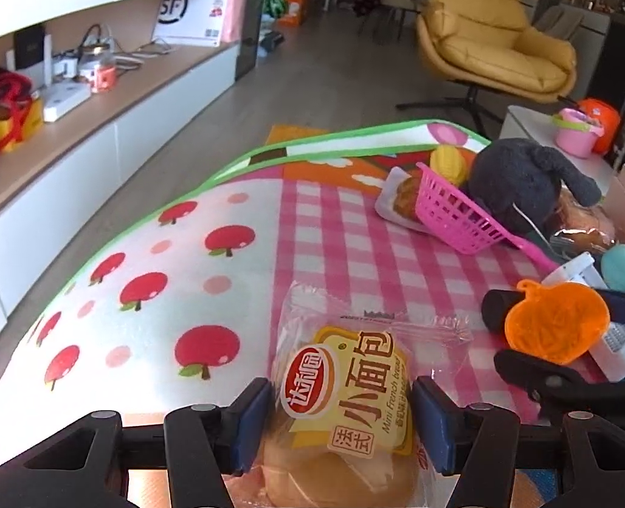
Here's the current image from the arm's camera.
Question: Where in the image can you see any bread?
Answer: (345, 423)

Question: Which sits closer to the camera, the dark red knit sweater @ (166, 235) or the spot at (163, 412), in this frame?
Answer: Can't see any dark red knit sweater

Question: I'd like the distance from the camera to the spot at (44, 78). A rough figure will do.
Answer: 1119 mm

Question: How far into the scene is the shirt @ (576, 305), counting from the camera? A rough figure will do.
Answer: Not found

